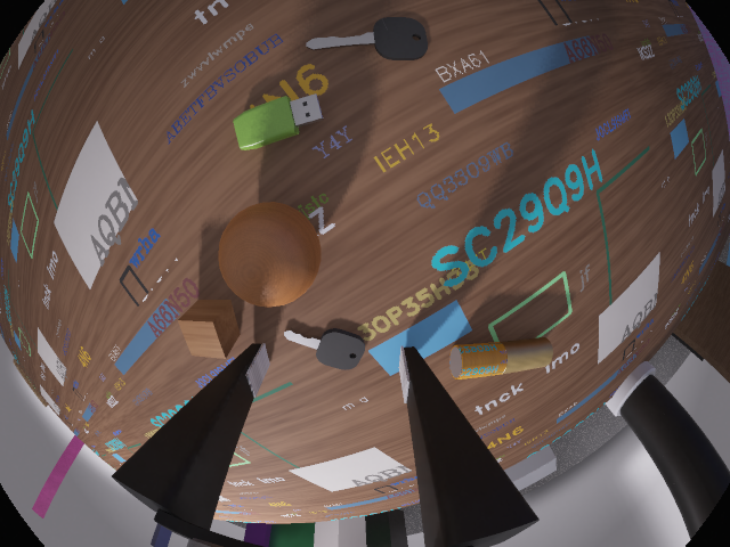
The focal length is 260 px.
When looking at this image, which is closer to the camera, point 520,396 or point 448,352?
point 448,352

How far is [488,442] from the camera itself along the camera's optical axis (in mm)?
206

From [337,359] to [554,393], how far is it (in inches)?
8.28

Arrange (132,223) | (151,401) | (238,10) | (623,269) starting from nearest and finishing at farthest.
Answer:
(238,10) → (132,223) → (623,269) → (151,401)

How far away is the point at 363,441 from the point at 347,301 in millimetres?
137

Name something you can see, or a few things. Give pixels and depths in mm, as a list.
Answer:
- ball [269,254]: 82 mm
- battery [500,357]: 134 mm
- cube [210,328]: 113 mm
- USB stick [275,121]: 92 mm
- key [332,347]: 142 mm

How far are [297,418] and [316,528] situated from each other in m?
1.52

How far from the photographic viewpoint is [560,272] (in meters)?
0.14

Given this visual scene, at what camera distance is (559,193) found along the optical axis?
11.6cm

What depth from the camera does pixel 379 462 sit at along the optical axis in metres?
0.20

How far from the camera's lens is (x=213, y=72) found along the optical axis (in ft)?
0.28

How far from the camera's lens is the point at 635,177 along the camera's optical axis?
10.9 cm

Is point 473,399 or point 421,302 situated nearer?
point 421,302

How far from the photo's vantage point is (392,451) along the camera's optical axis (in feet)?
0.65

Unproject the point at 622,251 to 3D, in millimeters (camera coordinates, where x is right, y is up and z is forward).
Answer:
(197, 17, 131)

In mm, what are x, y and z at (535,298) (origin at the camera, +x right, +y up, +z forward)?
(108, -15, 141)

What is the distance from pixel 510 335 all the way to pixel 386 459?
16.3 centimetres

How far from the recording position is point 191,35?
0.07m
